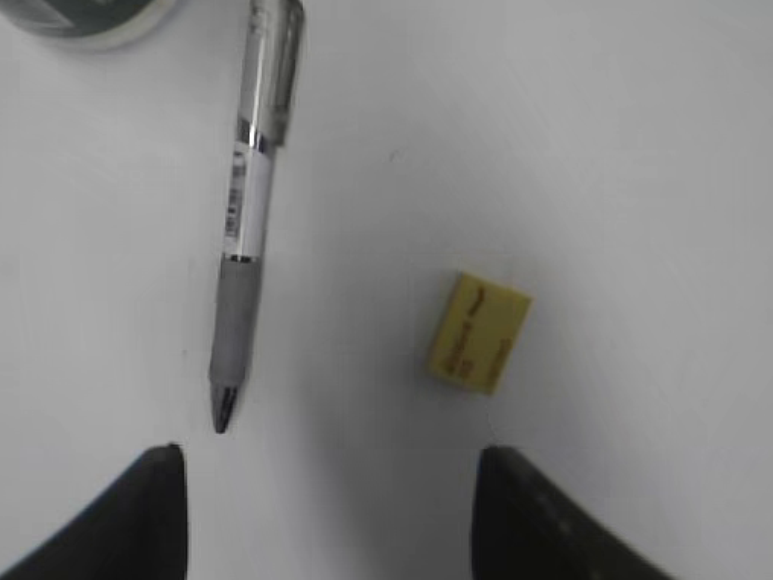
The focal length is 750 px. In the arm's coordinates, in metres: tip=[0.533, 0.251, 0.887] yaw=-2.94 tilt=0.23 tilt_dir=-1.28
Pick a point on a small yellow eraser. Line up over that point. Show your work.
Small yellow eraser: pixel (486, 312)
Where the gripper would land: (328, 351)
Error right in the image ≈ 0.047 m
Error up in the image ≈ 0.013 m
Image right, in the arm's axes = (cos(yaw), sin(yaw)) = (cos(-2.94), sin(-2.94)) = (-0.980, -0.200)
Image up, in the arm's axes = (-sin(yaw), cos(yaw)) = (0.200, -0.980)
Move = error right × image right + error up × image up = 0.047 × (-0.980, -0.200) + 0.013 × (0.200, -0.980) = (-0.043, -0.022) m
Goal = tip + move = (0.533, 0.251) + (-0.043, -0.022) = (0.490, 0.229) m
Length of the move = √((-0.043)² + (-0.022)²) = 0.048 m
Lined up before moving (within 0.02 m)? 0.048 ≥ 0.02, so no
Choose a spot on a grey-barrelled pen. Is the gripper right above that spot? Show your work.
Grey-barrelled pen: pixel (276, 26)
Where the gripper would land: (328, 351)
Error right in the image ≈ -0.015 m
Error up in the image ≈ 0.093 m
Image right, in the arm's axes = (cos(yaw), sin(yaw)) = (cos(-2.94), sin(-2.94)) = (-0.980, -0.200)
Image up, in the arm's axes = (-sin(yaw), cos(yaw)) = (0.200, -0.980)
Move = error right × image right + error up × image up = -0.015 × (-0.980, -0.200) + 0.093 × (0.200, -0.980) = (0.033, -0.088) m
Goal = tip + move = (0.533, 0.251) + (0.033, -0.088) = (0.566, 0.163) m
Length of the move = √(0.033² + (-0.088)²) = 0.094 m
Lined up (within 0.02 m)? 0.094 ≥ 0.02, so no
